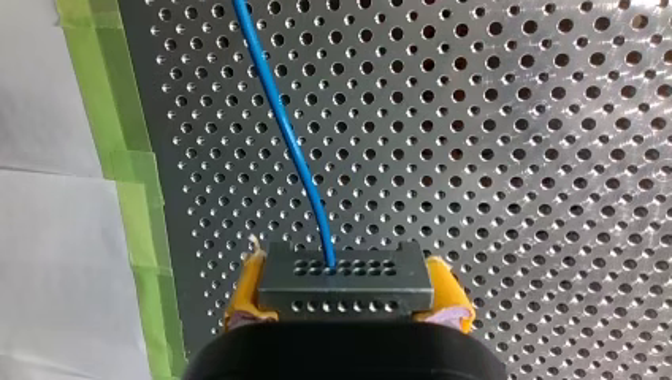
Input: Quick one: depth of pixel (598,24)?
Output: Its depth is about 28.2 cm.
Input: Let me know whether pixel (68,304) is farther from the camera than 20 cm. True or false?
Output: true
Input: Pixel (129,285) closer than 18 cm to the lens? True or false?
Output: false
Input: Please give distance of pixel (598,24) from pixel (68,304).
Output: It's about 51.2 cm.
Input: What is the Euclidean distance between pixel (500,21) and pixel (113,258)?
Output: The distance is about 37.3 cm.
